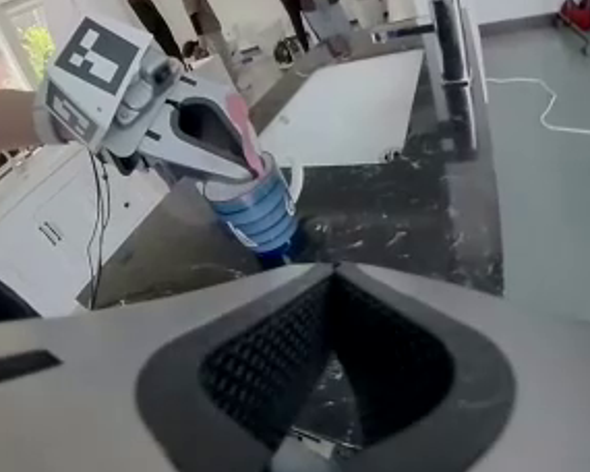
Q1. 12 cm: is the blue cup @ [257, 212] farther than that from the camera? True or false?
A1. True

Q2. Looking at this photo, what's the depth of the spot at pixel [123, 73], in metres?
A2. 0.208 m

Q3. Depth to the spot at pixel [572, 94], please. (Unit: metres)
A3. 0.960 m

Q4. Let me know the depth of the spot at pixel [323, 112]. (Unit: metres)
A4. 0.557 m

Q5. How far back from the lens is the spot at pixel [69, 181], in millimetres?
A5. 1514 mm

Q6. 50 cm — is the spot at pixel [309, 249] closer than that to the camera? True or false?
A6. True

